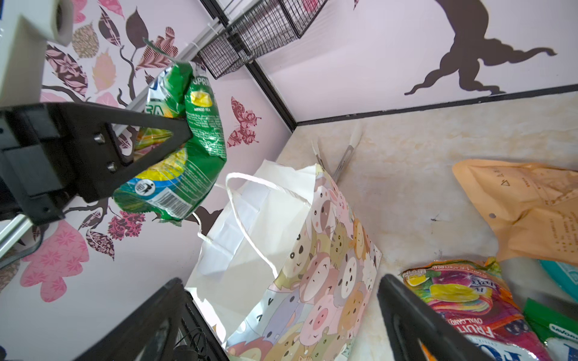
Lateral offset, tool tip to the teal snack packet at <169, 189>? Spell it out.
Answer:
Three inches to the left
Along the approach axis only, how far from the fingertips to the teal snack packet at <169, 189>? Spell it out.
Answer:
Three inches
